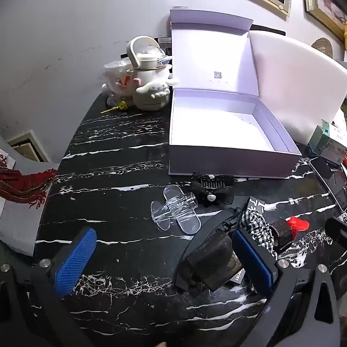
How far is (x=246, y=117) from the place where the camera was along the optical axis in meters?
0.382

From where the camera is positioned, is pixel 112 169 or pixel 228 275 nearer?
pixel 228 275

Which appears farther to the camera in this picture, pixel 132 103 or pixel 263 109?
pixel 132 103

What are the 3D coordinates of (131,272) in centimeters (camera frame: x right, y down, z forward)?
(-4.8, 11.5, 16.0)

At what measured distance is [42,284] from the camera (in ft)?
0.132

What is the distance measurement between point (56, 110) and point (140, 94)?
51.5cm

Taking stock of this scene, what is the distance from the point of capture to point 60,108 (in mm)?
566

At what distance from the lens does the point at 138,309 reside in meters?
0.130

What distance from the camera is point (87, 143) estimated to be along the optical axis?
0.322 meters

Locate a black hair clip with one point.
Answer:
(212,188)

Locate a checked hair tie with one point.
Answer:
[256, 224]

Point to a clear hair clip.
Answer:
[176,211]

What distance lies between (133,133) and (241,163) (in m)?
0.226

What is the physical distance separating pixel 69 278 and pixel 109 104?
1.511 feet

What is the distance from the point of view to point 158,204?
22.2cm

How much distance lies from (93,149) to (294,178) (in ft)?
1.326

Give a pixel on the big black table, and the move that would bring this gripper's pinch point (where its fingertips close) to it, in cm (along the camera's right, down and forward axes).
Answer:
(115, 150), offset (-10.3, -8.7, 17.3)

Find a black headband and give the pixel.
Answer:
[206,240]

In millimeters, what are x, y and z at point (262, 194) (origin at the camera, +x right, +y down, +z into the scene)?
(141, 32, 231)

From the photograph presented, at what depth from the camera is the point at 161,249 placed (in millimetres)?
181

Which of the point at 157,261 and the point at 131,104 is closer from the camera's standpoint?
the point at 157,261

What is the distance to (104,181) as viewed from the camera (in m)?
0.250
